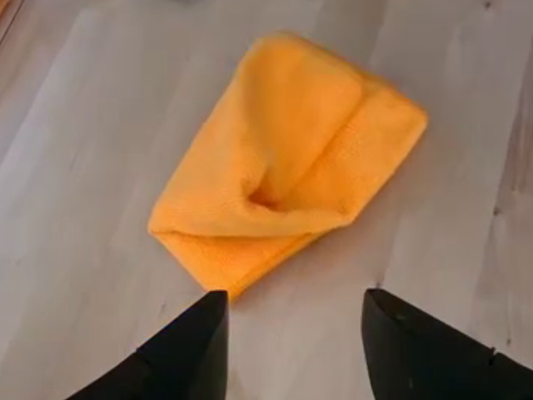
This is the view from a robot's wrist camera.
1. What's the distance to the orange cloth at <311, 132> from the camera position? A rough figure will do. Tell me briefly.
Somewhere near 30 cm.
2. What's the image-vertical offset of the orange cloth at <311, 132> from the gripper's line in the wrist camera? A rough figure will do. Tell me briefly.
Just 1 cm up.
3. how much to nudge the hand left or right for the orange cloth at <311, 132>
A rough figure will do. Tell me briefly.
That's 3 cm right.
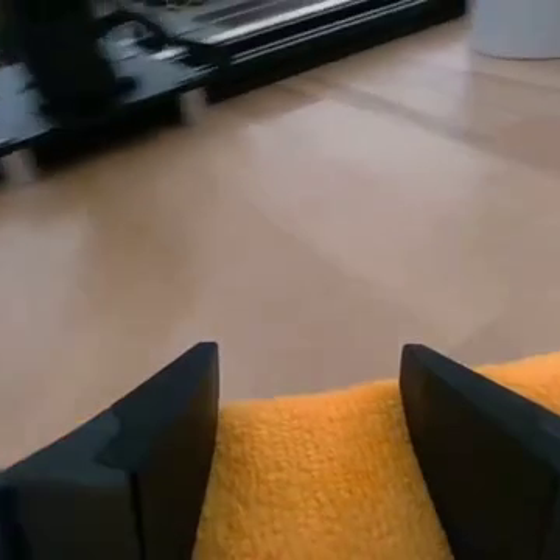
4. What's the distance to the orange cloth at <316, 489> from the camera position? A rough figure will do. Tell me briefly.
Somewhere near 9 cm.
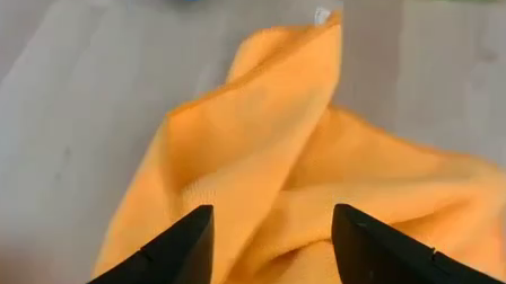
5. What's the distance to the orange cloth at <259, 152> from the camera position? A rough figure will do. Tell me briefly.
Somewhere near 22 cm.
